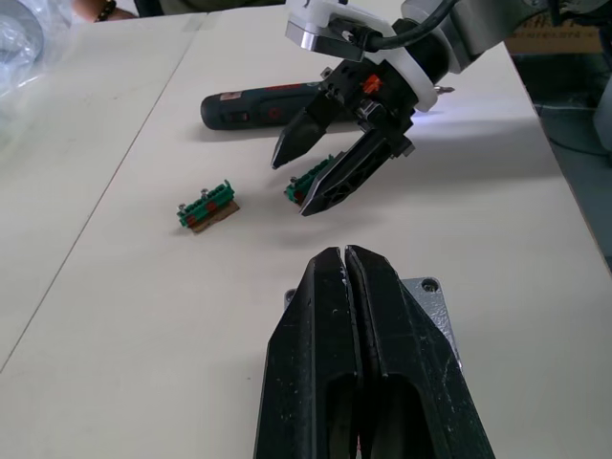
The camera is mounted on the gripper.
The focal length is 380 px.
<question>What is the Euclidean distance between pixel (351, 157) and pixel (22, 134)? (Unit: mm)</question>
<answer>418</answer>
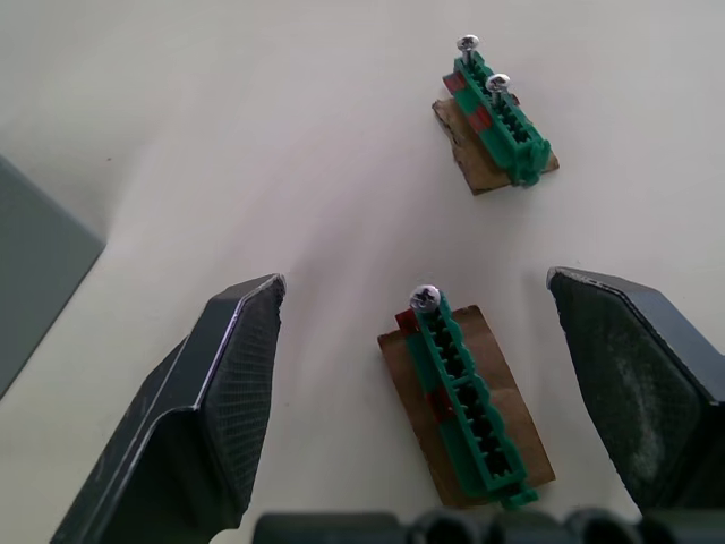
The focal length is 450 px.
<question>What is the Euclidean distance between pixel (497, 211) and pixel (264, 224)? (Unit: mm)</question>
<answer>69</answer>
